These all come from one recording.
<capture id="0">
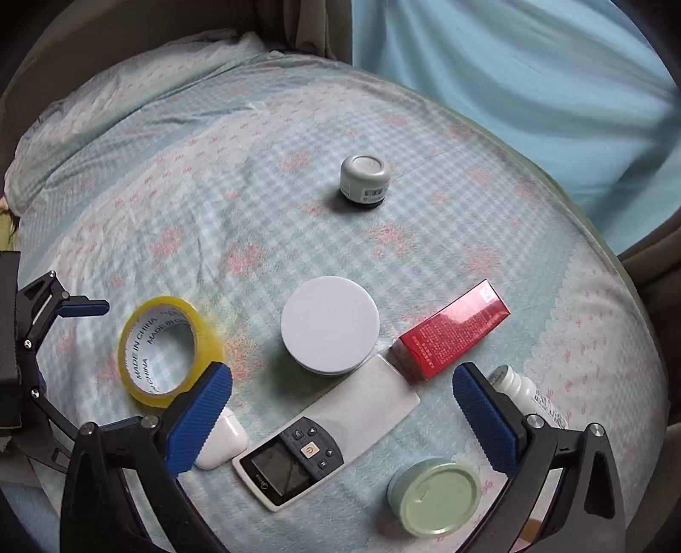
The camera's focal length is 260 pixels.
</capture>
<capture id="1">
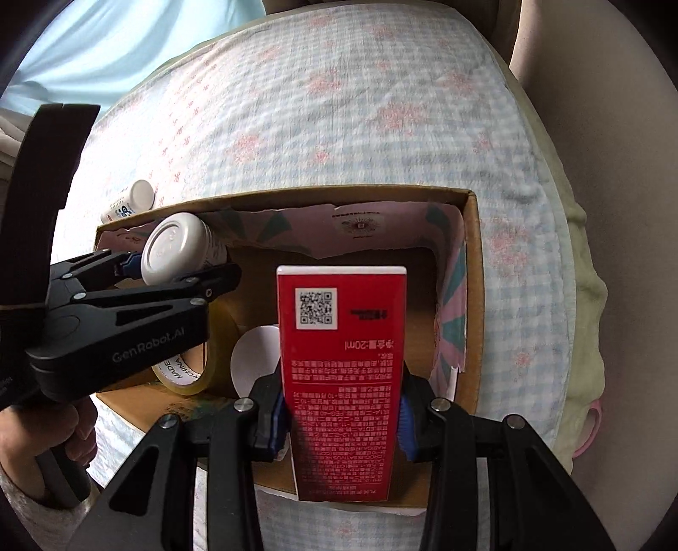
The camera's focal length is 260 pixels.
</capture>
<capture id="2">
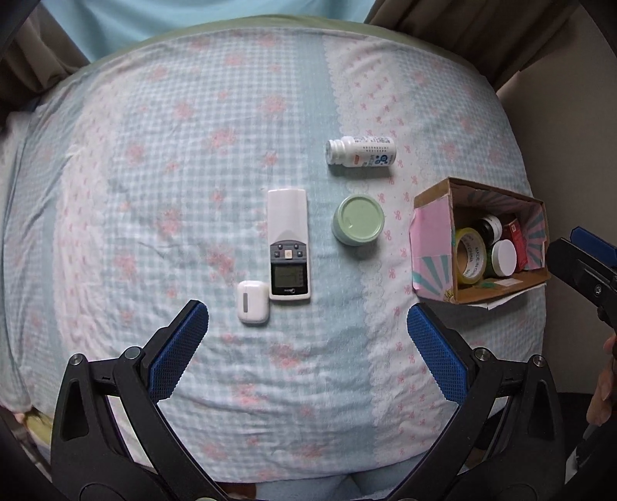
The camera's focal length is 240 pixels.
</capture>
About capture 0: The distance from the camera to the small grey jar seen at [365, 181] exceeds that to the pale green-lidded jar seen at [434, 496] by 5 inches.
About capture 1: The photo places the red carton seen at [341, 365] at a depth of 3 inches.
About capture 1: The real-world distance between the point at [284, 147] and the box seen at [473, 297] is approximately 9 inches.
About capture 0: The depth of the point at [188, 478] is 6 inches.
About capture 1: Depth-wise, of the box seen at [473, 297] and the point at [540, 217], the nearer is the box seen at [473, 297].
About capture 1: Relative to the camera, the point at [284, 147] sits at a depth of 9 inches.
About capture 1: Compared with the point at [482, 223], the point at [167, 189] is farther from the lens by 3 inches.
